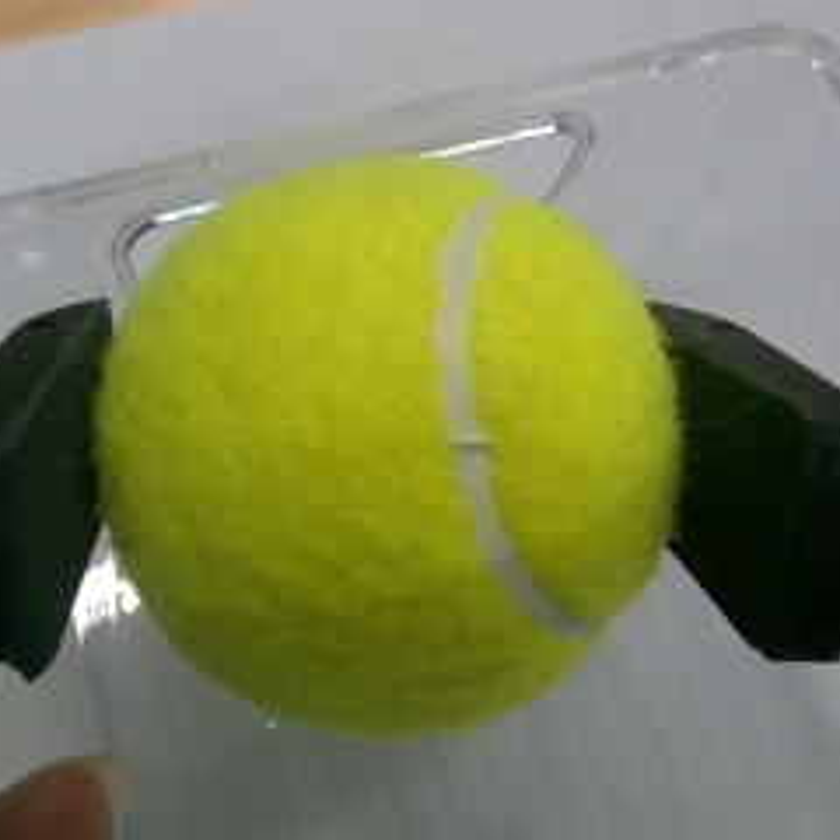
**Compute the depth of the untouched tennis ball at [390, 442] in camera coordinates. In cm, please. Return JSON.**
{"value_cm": 7.5}

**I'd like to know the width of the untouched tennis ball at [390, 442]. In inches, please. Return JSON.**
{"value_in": 2.7}

